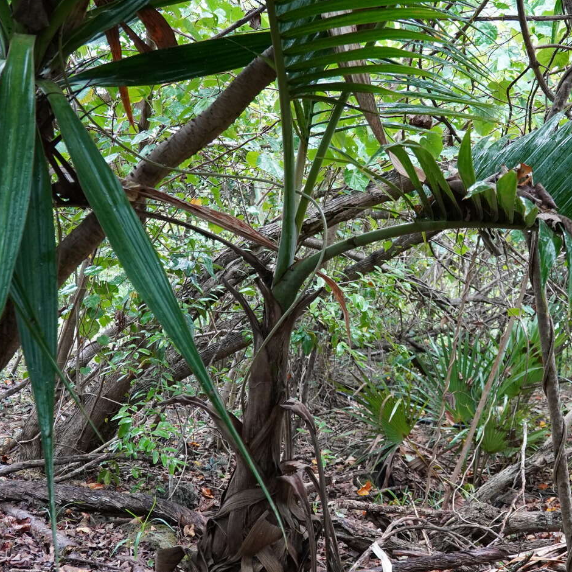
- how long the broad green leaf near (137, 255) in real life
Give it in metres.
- 0.591m
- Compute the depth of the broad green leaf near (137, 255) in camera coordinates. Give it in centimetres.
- 127.7cm
